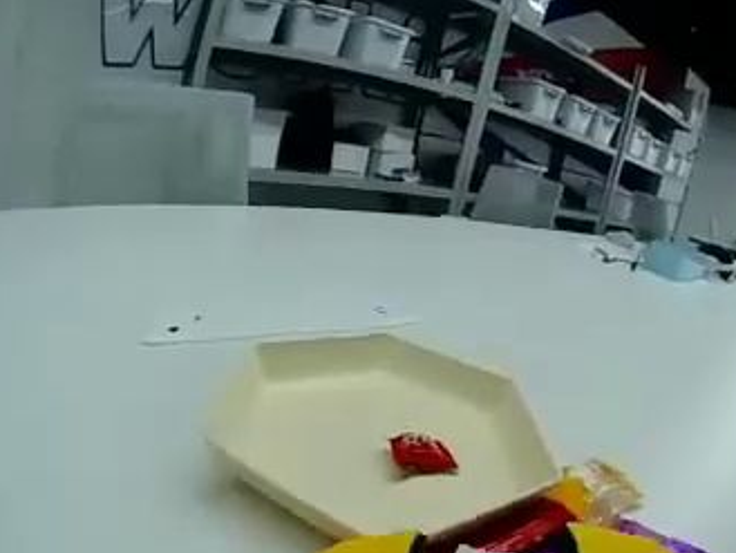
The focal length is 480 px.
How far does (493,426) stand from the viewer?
0.309 metres

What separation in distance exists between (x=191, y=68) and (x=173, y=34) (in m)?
0.218

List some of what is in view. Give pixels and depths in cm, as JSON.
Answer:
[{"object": "cream tray", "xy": [298, 433], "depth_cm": 28.4}]

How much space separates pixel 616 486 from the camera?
24.1cm

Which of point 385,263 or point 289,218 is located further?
point 289,218

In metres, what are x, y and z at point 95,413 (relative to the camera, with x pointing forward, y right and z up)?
(0.274, -0.191, -0.083)

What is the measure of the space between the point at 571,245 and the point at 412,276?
766mm

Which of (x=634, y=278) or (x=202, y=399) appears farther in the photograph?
(x=634, y=278)

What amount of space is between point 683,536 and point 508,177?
2473 mm

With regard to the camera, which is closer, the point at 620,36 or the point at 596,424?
the point at 596,424

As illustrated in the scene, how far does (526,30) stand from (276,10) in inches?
56.04

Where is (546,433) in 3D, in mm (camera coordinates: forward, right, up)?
(323, 132, -118)

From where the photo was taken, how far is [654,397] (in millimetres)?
400

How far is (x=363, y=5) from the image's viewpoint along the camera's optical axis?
8.242 feet

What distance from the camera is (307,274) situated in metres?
0.613

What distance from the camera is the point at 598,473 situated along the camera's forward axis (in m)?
0.251

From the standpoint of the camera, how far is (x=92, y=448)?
242mm

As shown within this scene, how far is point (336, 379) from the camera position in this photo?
0.351 metres
